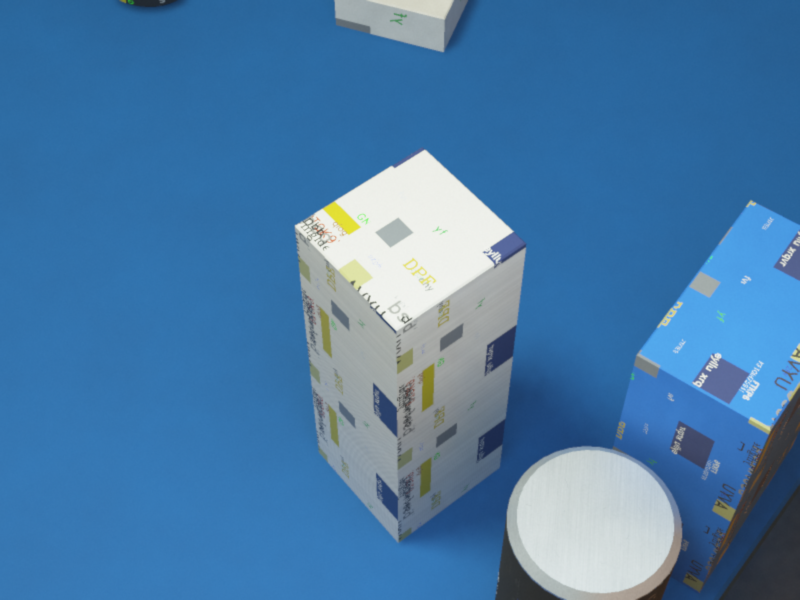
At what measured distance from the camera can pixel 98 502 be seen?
0.709 m

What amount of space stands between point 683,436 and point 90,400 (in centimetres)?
32.7

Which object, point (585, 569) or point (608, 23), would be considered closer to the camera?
point (585, 569)

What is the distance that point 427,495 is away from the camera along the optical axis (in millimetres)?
677

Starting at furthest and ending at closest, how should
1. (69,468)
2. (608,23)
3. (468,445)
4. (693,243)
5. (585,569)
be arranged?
(608,23) > (693,243) > (69,468) > (468,445) > (585,569)

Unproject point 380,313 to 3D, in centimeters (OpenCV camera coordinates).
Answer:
(-0.8, 0.5, 54.1)

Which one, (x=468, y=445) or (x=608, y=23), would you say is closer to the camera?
(x=468, y=445)

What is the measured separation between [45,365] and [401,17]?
31.5cm

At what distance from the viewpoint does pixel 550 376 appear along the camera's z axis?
75.1 centimetres

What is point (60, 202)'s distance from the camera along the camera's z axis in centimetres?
82.2

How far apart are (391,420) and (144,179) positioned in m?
0.303

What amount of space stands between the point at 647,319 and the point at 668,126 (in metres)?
0.146

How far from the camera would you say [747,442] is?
0.561 m

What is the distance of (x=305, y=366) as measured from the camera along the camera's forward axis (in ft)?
2.479

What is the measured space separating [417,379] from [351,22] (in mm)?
386

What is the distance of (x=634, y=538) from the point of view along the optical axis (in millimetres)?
577

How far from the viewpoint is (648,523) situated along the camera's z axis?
58.1 cm

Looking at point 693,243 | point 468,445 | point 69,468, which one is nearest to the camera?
point 468,445

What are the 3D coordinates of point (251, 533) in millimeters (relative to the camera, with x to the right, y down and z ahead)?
(-75, 118, 699)

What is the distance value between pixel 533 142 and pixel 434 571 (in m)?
0.289

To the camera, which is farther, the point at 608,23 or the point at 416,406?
the point at 608,23

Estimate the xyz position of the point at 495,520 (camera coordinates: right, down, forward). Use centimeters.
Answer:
(4.9, 11.2, 70.3)

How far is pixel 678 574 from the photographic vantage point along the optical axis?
0.677 meters
